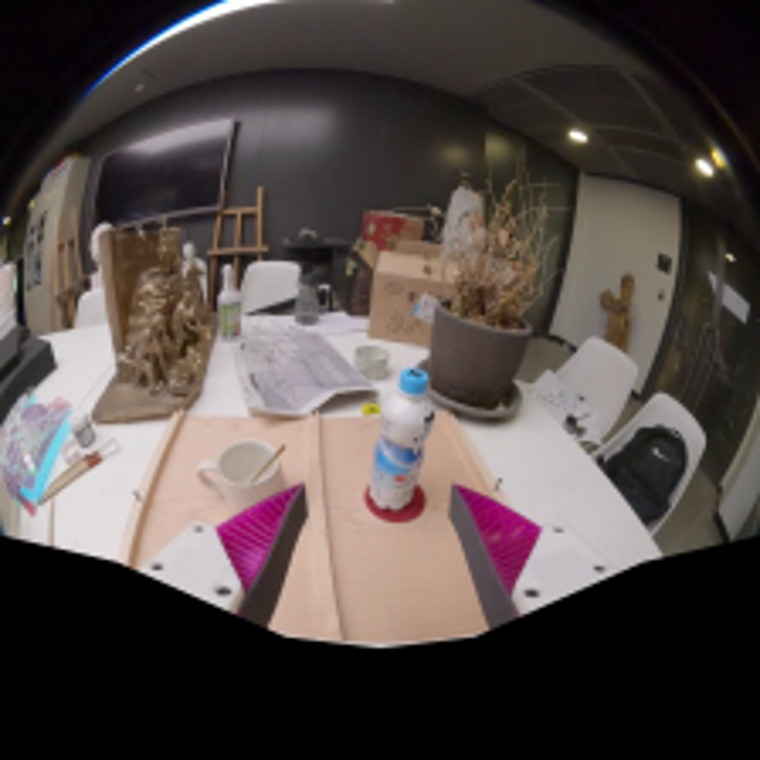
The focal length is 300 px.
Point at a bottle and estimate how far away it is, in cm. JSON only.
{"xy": [408, 415], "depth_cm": 32.0}
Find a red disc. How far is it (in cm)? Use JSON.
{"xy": [412, 510], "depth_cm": 39.7}
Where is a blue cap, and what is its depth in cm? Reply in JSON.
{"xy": [412, 381], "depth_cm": 31.5}
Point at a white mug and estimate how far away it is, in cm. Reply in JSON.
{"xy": [252, 459], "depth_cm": 37.6}
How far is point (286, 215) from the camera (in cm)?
204.1
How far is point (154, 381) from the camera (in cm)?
47.4
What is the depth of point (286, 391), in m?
0.604
